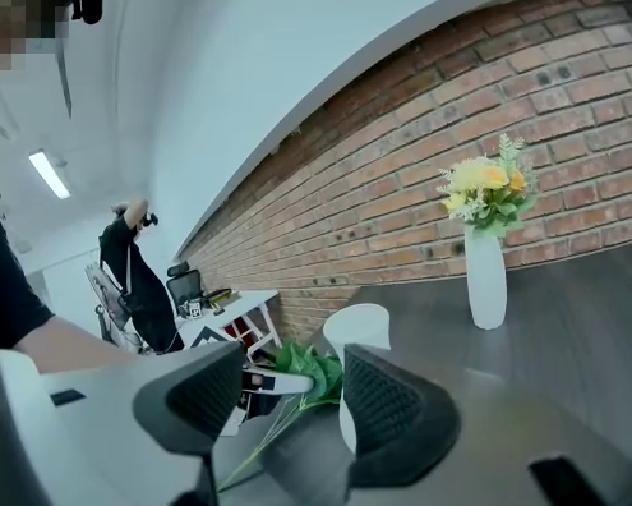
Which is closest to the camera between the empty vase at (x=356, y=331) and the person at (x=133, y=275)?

the empty vase

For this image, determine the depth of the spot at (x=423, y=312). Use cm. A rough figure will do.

46 centimeters

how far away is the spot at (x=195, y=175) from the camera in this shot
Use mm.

1163 millimeters

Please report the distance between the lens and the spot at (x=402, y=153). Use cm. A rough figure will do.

52 centimeters

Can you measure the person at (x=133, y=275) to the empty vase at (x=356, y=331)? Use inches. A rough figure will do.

50 inches

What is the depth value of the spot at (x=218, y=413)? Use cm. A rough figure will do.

6 centimeters

